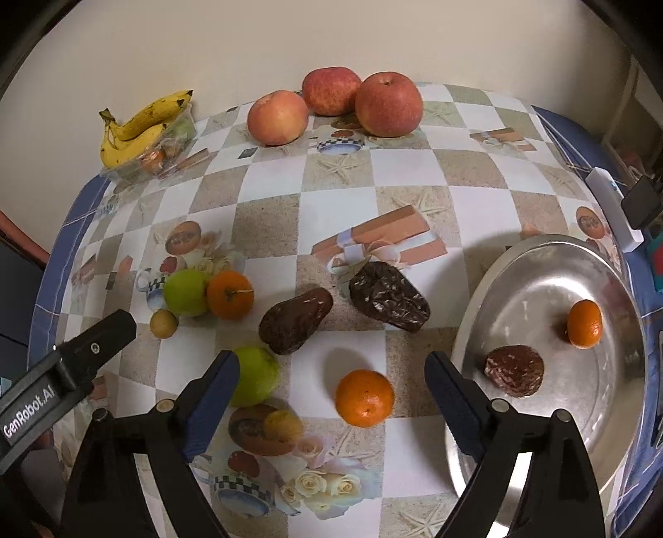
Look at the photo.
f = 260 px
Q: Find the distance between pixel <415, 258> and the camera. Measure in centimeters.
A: ~18.1 cm
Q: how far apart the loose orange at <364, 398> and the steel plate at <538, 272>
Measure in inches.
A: ~6.4 in
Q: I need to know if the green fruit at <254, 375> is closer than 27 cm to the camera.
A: Yep
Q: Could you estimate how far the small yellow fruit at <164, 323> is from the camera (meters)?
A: ~0.179 m
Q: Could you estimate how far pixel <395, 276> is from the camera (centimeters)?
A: ~15.6 cm
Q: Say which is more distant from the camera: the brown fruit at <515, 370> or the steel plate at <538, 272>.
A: The steel plate
